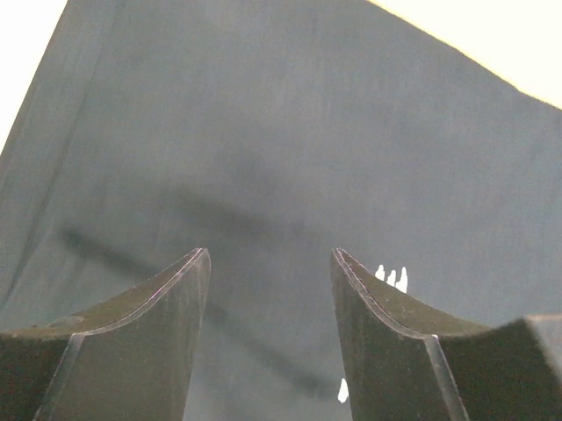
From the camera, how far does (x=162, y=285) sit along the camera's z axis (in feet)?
0.34

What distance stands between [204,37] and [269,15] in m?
0.04

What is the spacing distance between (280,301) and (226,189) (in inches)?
2.94

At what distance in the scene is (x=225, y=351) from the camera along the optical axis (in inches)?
8.08

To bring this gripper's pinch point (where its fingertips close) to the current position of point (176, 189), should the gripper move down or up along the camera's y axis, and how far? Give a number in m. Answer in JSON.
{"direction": "up", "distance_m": 0.033}

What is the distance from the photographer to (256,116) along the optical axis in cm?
19.8

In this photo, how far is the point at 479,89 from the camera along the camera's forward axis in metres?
0.22

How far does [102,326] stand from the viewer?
70mm

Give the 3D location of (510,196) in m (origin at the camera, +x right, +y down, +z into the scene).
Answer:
(0.155, -0.012, 0.232)

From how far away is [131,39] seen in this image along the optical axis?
0.18 m

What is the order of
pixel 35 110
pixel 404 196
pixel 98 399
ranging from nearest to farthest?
pixel 98 399 < pixel 35 110 < pixel 404 196

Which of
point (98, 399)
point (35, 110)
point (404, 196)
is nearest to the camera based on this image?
point (98, 399)

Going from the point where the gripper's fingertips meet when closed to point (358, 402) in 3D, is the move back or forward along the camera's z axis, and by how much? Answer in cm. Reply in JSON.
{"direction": "back", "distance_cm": 5.3}

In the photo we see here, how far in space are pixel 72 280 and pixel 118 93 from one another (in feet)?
0.34

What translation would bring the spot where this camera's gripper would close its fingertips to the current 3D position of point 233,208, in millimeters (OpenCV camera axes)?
(-23, -22, 50)

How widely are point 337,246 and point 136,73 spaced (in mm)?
151

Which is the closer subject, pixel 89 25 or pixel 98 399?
pixel 98 399

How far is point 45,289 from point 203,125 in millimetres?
124

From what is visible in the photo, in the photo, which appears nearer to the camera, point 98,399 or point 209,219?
point 98,399

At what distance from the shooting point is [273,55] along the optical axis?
0.20m

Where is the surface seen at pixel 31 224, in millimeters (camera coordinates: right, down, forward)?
(-134, 5, 181)

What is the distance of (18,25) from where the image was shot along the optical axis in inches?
6.82

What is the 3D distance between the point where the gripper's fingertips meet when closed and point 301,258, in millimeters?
63

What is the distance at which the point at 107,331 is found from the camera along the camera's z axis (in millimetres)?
67

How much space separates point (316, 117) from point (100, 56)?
122mm

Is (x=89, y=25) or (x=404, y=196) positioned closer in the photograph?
(x=89, y=25)

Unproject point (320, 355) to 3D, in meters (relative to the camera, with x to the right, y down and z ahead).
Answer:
(0.024, 0.089, 0.216)
